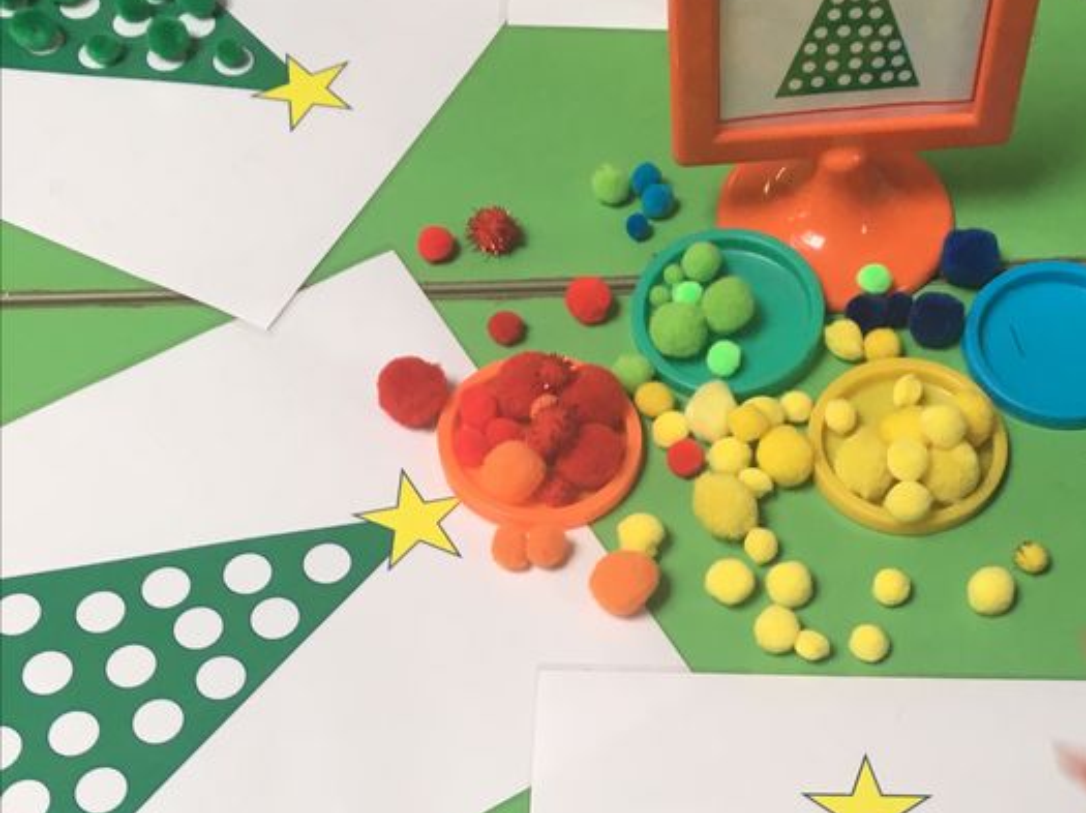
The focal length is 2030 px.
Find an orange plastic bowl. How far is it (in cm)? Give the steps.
Pixel: (534, 507)
Edges: (439, 456), (627, 489)
Span in pixels = sqrt((627 - 439)**2 + (489 - 456)**2) = 191 px
Physical span ~ 7.0 cm
Distance = focal length * physical span / span in pixels = 2030 * 7.0 / 191 = 74.4 cm
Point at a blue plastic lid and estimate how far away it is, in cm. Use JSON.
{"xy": [1060, 344], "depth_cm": 78.1}
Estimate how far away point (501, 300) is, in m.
0.789
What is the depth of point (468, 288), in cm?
79.2
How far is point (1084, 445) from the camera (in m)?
0.765
